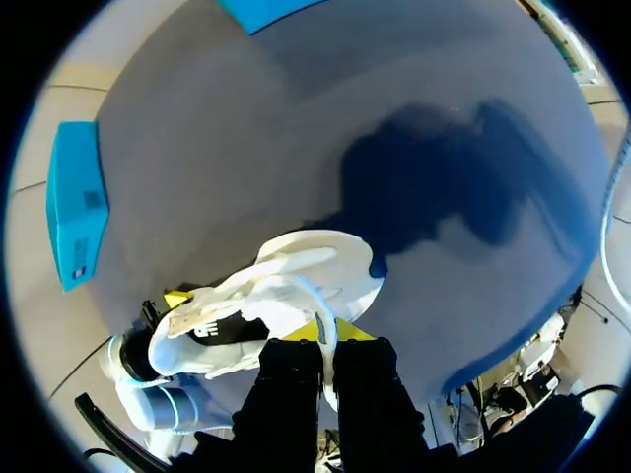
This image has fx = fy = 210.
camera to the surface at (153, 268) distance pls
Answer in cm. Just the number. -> 24.8
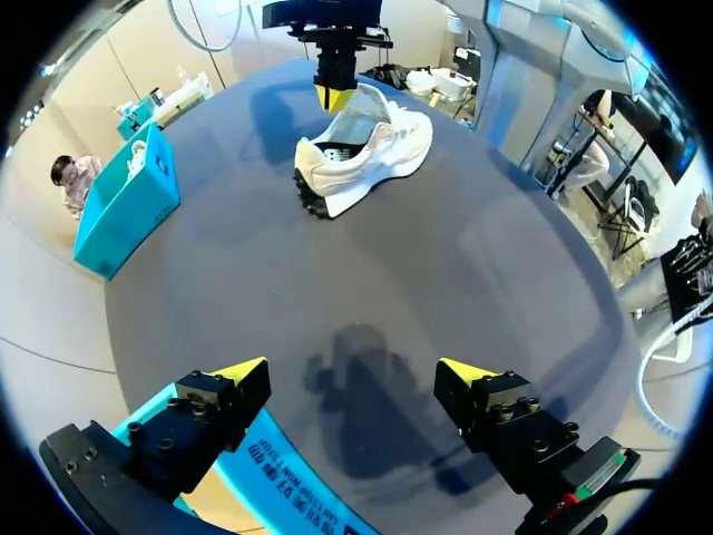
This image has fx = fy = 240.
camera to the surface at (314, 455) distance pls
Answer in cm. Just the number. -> 23.1
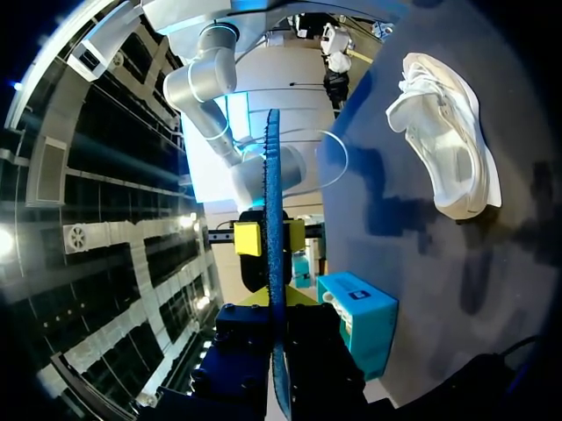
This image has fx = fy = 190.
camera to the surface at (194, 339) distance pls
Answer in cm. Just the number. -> 476.7
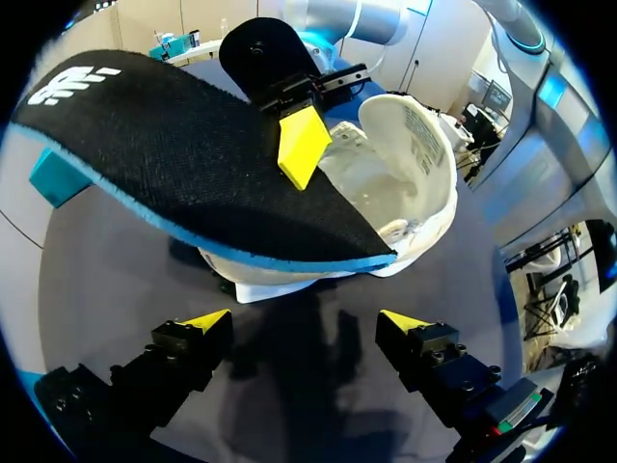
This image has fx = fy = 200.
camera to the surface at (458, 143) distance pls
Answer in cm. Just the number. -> 150.7
